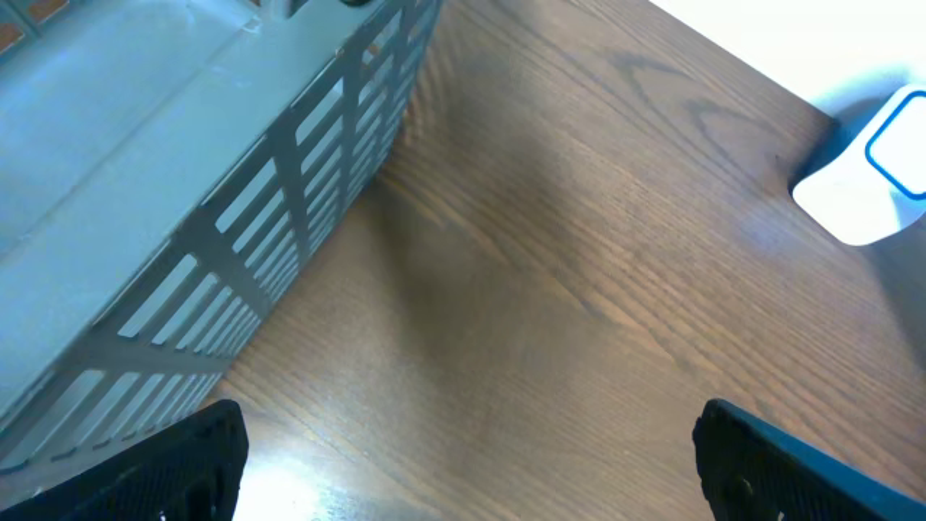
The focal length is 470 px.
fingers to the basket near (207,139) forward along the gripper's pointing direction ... 45 millimetres
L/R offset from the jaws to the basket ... left: 63 millimetres
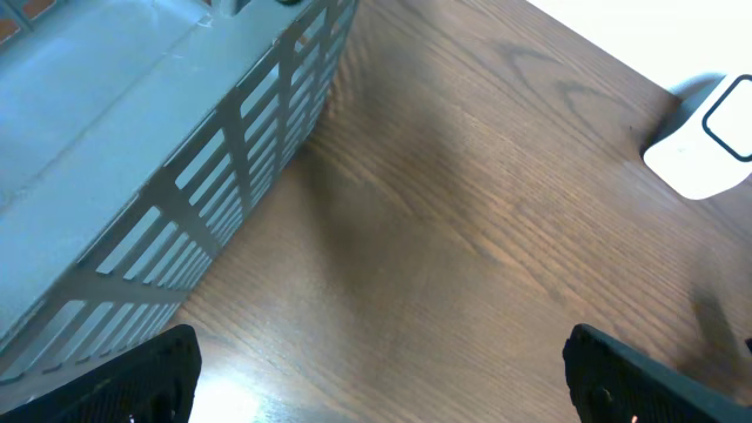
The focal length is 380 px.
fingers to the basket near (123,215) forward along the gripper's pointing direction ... 31 millimetres
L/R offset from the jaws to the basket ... left: 76 millimetres
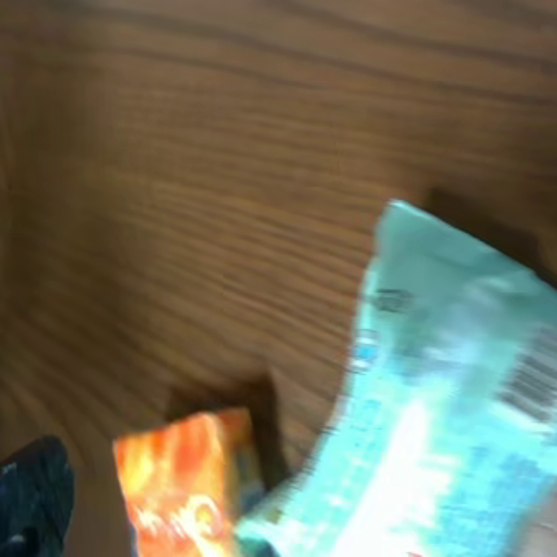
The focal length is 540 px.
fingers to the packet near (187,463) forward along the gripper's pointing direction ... 67 millimetres
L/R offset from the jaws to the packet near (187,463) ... left: 47 millimetres
